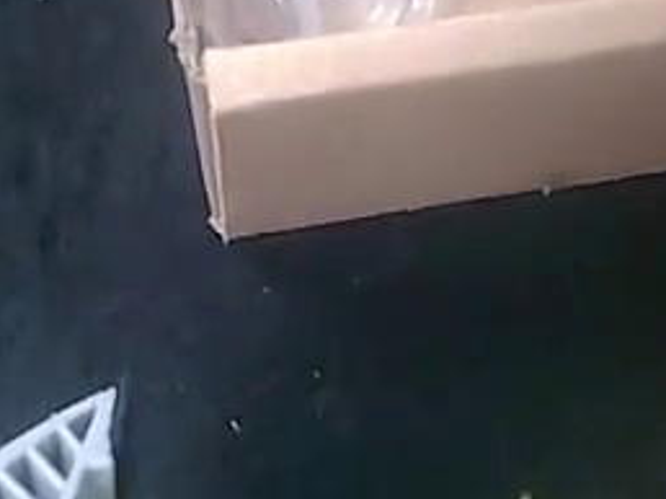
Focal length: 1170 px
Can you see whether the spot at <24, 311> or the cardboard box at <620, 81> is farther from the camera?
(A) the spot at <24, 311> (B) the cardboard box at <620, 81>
(A) the spot at <24, 311>
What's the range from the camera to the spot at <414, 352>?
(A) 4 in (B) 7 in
(B) 7 in
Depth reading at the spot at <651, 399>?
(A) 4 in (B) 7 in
(B) 7 in
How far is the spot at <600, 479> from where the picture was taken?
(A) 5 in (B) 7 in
(B) 7 in
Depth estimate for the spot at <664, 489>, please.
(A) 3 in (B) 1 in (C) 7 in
(C) 7 in
